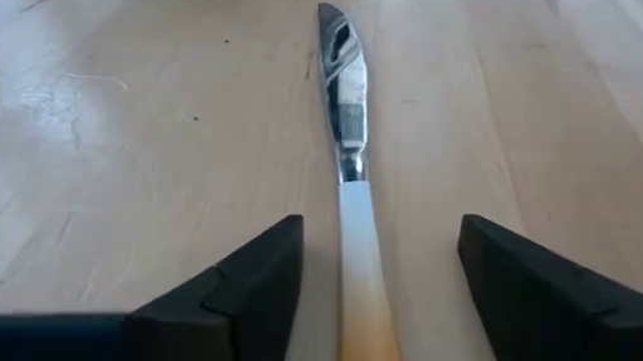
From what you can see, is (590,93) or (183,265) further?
(590,93)

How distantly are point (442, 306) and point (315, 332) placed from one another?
27 mm

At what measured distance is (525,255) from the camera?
0.249ft

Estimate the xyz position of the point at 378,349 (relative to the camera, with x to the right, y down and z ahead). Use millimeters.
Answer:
(11, 33, 80)

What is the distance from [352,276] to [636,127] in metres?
0.105

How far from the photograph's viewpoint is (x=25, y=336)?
0.036 metres

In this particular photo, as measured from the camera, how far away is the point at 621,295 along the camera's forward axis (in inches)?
2.41

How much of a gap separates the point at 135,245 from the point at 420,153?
7.8cm

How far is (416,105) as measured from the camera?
12.7 cm

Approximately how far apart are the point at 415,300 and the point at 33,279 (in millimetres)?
85

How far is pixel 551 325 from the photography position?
6.6cm

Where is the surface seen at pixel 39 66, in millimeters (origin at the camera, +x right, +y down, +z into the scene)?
(-100, -40, 148)

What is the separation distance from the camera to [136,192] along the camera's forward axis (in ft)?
0.357

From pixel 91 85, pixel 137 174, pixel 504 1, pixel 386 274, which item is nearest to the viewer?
pixel 386 274

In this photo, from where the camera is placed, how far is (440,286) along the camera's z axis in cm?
8.9

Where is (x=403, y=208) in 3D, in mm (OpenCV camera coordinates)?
(21, 7, 104)

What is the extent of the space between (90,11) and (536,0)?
0.187 metres

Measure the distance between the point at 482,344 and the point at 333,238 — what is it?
0.132 ft

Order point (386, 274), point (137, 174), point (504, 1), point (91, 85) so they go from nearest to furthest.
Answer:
1. point (386, 274)
2. point (137, 174)
3. point (91, 85)
4. point (504, 1)

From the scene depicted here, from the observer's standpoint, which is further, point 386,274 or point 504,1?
point 504,1

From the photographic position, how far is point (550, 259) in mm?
75

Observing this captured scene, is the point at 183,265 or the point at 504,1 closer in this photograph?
the point at 183,265

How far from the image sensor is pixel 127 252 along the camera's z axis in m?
0.098
